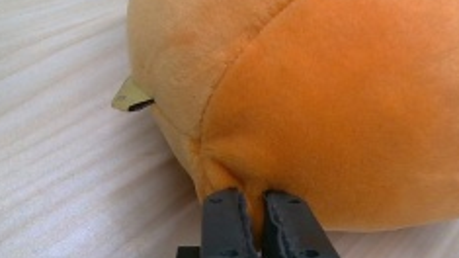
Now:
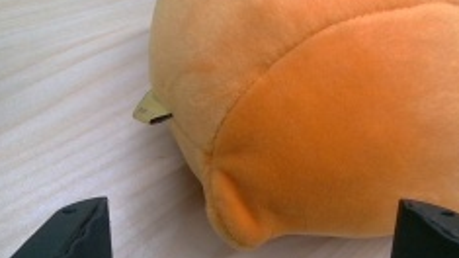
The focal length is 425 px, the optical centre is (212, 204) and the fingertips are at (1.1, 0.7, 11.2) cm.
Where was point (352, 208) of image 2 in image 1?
[364, 195]
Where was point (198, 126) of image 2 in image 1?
[182, 108]
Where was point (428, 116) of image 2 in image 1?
[453, 80]
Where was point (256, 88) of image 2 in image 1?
[246, 57]
